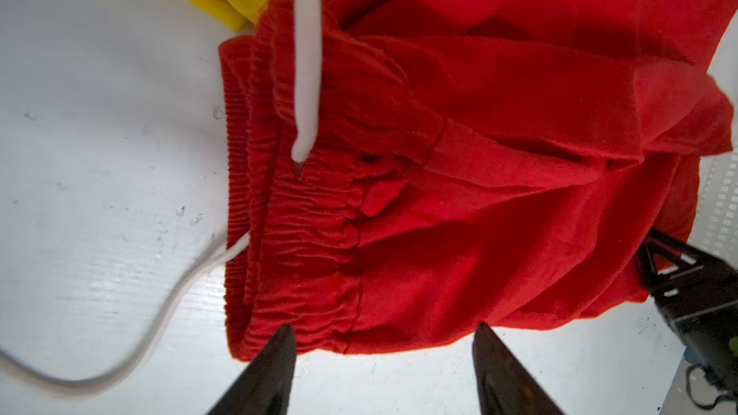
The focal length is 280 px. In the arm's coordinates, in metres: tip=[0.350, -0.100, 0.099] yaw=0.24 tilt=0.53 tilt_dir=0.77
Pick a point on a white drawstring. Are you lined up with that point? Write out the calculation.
White drawstring: at (61, 387)
Spot straight below the gripper: (345, 286)
Offset right in the image: about -0.118 m
Offset up in the image: about -0.048 m
Image right, in the arm's axes = (cos(yaw), sin(yaw)) = (cos(0.24), sin(0.24)) = (0.971, 0.238)
Image up, in the arm's axes = (-sin(yaw), cos(yaw)) = (-0.238, 0.971)
Move = offset right * image right + offset up * image up = -0.118 * (0.971, 0.238) + (-0.048) * (-0.238, 0.971) = (-0.103, -0.075) m
Goal = tip + move = (0.350, -0.100) + (-0.103, -0.075) = (0.247, -0.175) m
Distance to move = sqrt((-0.103)^2 + (-0.075)^2) = 0.127 m
Lined up (within 0.02 m)? 0.127 >= 0.02, so no
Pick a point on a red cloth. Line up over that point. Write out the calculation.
Red cloth: at (550, 164)
Spot straight below the gripper: (345, 286)
Offset right in the image: about 0.127 m
Offset up in the image: about 0.040 m
Image right, in the arm's axes = (cos(yaw), sin(yaw)) = (cos(0.24), sin(0.24)) = (0.971, 0.238)
Image up, in the arm's axes = (-sin(yaw), cos(yaw)) = (-0.238, 0.971)
Move = offset right * image right + offset up * image up = 0.127 * (0.971, 0.238) + 0.040 * (-0.238, 0.971) = (0.114, 0.069) m
Goal = tip + move = (0.350, -0.100) + (0.114, 0.069) = (0.464, -0.031) m
Distance to move = sqrt(0.114^2 + 0.069^2) = 0.133 m
Lined up already (within 0.02 m)? 0.133 >= 0.02, so no
